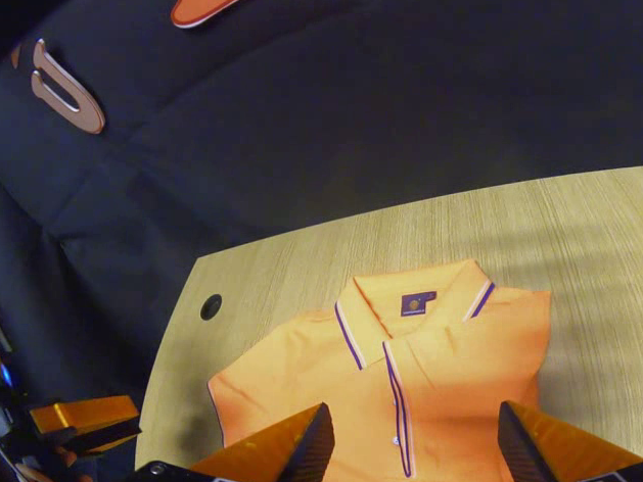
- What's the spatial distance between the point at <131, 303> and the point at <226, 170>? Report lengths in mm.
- 620 millimeters
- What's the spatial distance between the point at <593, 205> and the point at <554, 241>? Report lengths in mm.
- 84 millimeters
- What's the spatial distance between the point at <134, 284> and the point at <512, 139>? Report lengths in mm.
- 941 millimeters
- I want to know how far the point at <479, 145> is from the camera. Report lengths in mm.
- 343 millimeters
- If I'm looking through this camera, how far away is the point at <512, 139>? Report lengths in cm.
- 32.1 centimeters
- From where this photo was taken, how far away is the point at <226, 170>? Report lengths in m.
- 0.470 meters
